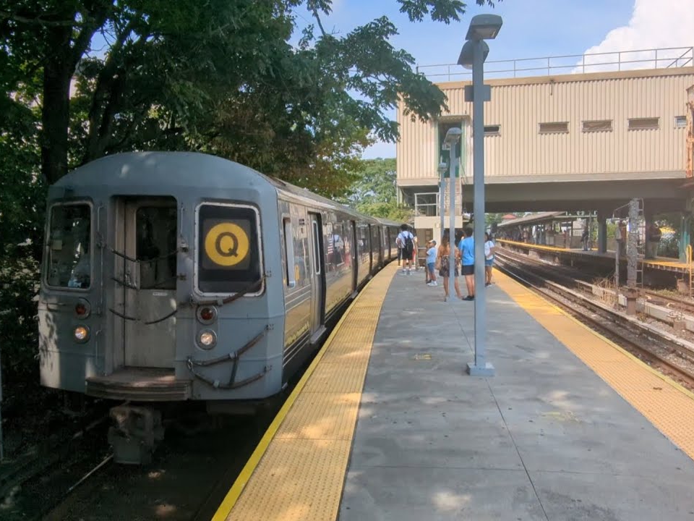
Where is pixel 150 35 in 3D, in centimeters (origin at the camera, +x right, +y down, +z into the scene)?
(-275, -313, 857)

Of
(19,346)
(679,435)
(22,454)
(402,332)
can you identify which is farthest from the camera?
(402,332)

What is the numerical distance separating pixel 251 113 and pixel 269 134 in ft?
1.69

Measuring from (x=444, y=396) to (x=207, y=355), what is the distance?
8.09ft

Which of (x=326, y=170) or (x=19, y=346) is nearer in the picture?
(x=19, y=346)

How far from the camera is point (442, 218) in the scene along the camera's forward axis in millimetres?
18952

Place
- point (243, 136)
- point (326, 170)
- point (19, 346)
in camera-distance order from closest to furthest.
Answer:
point (19, 346) < point (243, 136) < point (326, 170)

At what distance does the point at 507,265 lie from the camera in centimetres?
4081

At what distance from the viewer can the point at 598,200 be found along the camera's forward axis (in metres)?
26.6

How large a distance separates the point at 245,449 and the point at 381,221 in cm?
2316

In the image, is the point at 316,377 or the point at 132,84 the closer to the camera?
the point at 316,377

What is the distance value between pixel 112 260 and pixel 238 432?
235 cm

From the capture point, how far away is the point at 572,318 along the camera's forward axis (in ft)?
37.3

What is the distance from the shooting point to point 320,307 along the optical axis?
9.08 metres

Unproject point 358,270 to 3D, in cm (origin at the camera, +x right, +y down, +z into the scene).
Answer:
(29, 25, 1595)

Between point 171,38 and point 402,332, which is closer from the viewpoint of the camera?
point 171,38

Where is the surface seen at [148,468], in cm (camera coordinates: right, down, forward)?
(-190, 199, 588)

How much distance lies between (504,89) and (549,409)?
21.3m

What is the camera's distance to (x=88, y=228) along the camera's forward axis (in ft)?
19.2

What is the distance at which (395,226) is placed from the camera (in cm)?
3764

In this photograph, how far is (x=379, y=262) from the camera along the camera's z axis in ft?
86.1

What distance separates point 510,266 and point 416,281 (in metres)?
22.3

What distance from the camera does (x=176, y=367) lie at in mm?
5572
